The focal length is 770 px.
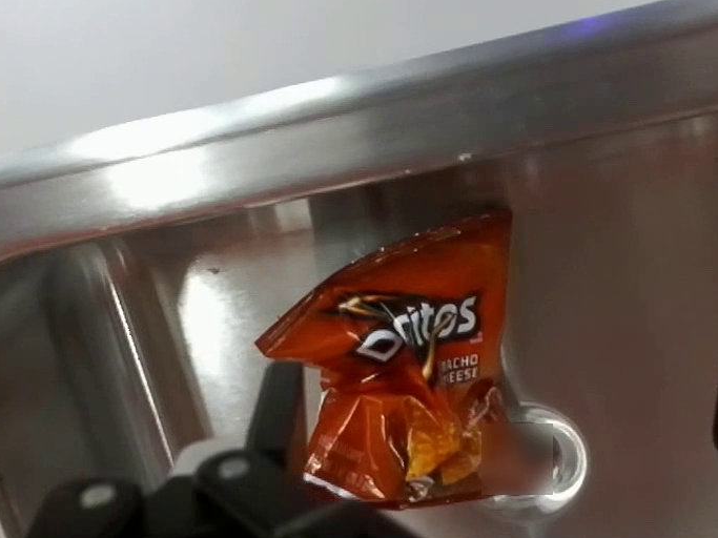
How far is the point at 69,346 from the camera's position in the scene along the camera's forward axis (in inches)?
14.39

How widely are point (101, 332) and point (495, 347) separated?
0.190 meters

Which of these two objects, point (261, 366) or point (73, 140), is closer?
point (73, 140)

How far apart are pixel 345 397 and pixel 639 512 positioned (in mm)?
178

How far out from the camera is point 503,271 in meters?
0.352

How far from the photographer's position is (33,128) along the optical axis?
0.274 metres

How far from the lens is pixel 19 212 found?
0.897ft

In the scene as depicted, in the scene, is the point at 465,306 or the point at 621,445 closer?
the point at 465,306

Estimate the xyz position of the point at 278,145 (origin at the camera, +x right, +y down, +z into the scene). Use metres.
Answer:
(-0.027, -0.041, 0.256)

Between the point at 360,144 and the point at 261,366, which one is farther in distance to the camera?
the point at 261,366

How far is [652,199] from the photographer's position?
35.5 centimetres

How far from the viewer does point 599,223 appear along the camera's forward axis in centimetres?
36.2

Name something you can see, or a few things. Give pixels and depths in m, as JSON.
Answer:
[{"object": "steel sink", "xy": [319, 145], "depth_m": 0.255}]

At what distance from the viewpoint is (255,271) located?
384 millimetres

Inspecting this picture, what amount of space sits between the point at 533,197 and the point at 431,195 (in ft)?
0.157

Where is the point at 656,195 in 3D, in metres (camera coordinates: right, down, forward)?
(0.137, -0.034, 0.354)

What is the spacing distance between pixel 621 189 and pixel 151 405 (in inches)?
9.96

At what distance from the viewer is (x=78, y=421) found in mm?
366
